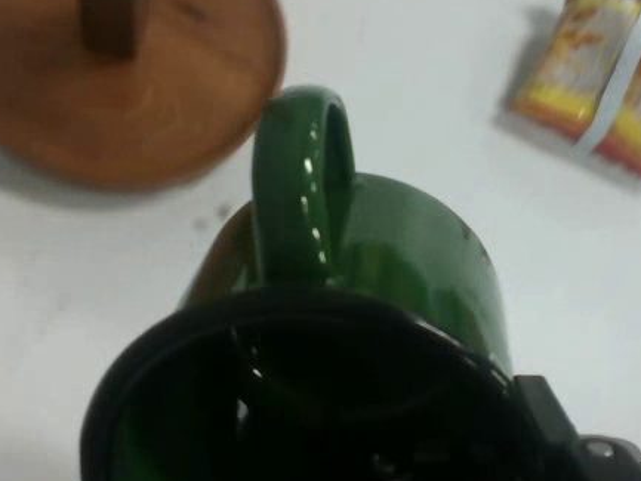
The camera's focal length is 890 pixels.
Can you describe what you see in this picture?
A green mug lies on a white surface with a round brown wooden object and a yellow and red packaged item nearby, while a dark part, probably of the gripper, shows at the bottom right.
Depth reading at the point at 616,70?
Around 42.5 cm.
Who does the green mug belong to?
I can't tell who owns the mug from the photo.
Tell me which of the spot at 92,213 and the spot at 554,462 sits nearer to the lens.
The spot at 554,462.
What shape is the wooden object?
It looks round and flat, like a disc, with a block-like piece sticking up from it.
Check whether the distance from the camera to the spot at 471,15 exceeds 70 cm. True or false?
False.
